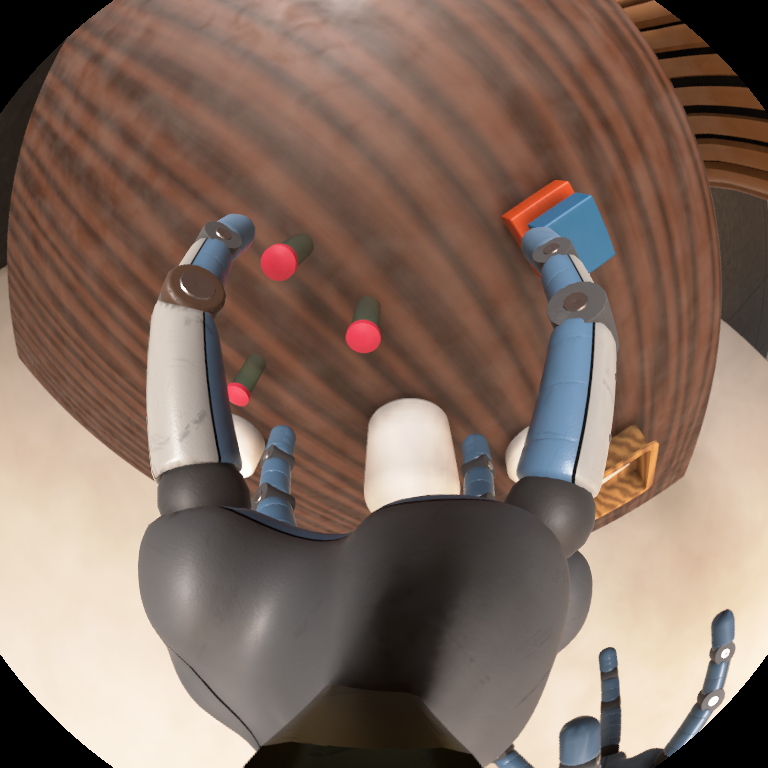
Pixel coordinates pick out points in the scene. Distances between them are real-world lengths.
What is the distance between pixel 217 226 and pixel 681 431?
31.38 inches

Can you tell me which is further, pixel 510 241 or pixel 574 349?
pixel 510 241

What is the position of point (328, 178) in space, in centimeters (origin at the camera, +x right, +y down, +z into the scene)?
(-4.2, -15.6, 17.2)

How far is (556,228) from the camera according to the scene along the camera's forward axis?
0.142 meters

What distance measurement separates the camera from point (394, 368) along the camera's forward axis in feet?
0.937

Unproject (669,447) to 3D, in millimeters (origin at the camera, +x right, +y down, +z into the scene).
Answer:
(660, 147, 403)

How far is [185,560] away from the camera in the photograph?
3.1 centimetres

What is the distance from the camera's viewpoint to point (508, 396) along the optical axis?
0.307 m

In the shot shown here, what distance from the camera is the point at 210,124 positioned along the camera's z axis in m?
0.129

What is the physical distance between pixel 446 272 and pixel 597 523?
36.89 inches

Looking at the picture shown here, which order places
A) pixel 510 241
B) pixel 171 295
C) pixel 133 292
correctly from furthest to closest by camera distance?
1. pixel 133 292
2. pixel 510 241
3. pixel 171 295

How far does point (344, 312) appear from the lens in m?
0.247

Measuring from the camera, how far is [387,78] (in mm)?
118

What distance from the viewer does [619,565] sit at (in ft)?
2.669

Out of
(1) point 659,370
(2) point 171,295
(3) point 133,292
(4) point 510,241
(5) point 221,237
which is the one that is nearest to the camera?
(2) point 171,295

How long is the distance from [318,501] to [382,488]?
11.62 inches

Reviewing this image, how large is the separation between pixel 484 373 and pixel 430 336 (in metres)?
0.076

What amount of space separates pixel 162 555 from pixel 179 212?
0.277 m

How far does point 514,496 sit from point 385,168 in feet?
0.717

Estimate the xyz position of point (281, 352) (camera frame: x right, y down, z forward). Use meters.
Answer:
(-0.105, -0.032, 0.275)

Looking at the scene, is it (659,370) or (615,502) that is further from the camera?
(615,502)

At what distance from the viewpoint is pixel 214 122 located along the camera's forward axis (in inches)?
5.05

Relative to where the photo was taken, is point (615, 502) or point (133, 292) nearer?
point (133, 292)
